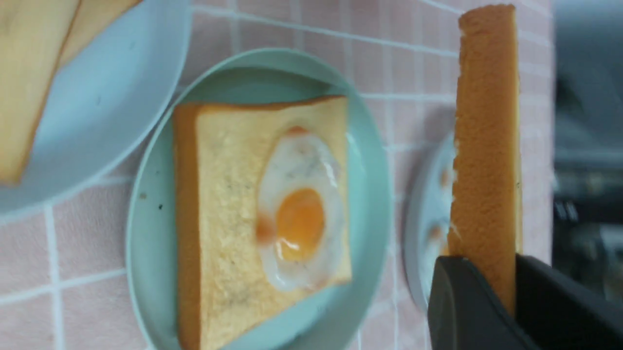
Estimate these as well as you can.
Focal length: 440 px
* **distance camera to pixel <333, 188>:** 24.7 centimetres
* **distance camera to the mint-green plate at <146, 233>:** 19.4 centimetres
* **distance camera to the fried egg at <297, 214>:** 22.3 centimetres
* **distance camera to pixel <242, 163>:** 19.9 centimetres
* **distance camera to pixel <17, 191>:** 14.8 centimetres
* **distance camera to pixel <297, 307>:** 27.4 centimetres
